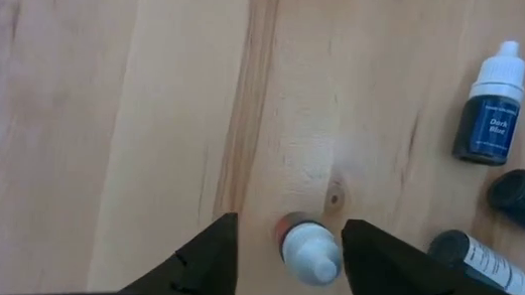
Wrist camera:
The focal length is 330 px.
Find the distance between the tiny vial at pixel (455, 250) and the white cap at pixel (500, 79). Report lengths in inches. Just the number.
2.6
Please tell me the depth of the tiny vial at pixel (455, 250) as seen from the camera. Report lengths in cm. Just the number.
12.2
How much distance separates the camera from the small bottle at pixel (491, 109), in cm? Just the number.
11.9
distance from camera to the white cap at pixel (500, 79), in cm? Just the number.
12.0
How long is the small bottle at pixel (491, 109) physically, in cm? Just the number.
4.9
